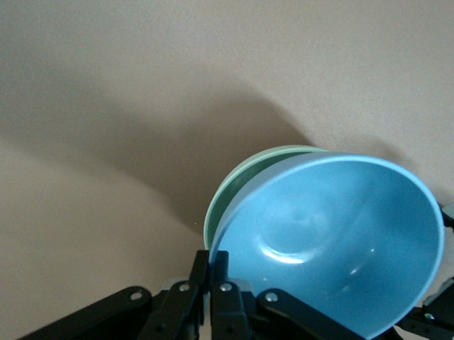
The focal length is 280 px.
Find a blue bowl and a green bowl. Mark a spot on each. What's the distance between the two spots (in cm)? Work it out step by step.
Blue bowl: pixel (336, 229), depth ~ 19.6 cm
Green bowl: pixel (265, 159), depth ~ 18.4 cm
Offset across the image ~ 7.2 cm
Depth offset = 19.6 - 18.4 = 1.2 cm
Distance = sqrt(offset across the image**2 + depth offset**2) = sqrt(7.2**2 + 1.2**2) = 7.3 cm
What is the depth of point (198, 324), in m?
0.123
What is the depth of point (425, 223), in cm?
15.1
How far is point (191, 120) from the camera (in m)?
0.226
